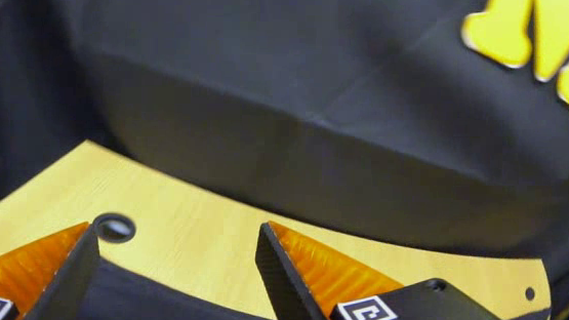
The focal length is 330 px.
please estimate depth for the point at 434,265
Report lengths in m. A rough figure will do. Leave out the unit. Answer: 0.37
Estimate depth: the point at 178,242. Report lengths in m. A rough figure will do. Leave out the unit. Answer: 0.26
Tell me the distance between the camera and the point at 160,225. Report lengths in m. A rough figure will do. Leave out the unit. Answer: 0.27
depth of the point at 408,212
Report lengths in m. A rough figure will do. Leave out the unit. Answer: 0.35
